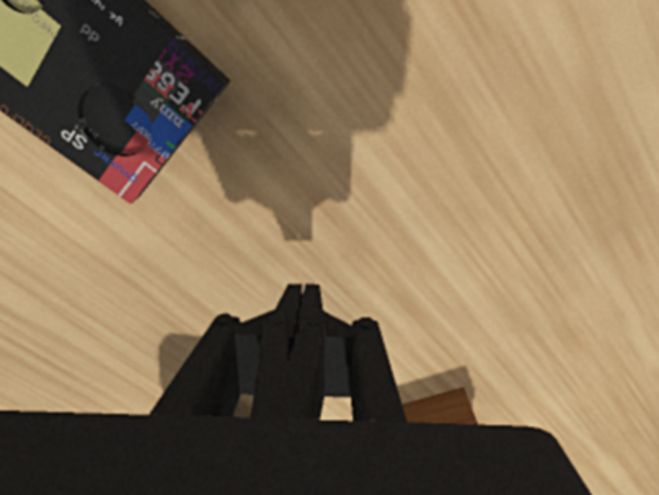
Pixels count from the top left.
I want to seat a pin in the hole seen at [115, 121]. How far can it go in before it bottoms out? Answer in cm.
0.3

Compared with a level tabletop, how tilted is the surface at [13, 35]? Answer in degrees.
0

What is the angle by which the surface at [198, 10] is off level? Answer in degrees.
0

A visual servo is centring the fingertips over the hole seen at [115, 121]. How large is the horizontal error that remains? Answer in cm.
9.0

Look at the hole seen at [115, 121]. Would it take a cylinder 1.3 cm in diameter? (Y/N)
Y.

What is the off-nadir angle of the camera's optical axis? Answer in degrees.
30

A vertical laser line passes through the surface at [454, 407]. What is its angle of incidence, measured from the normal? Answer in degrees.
90

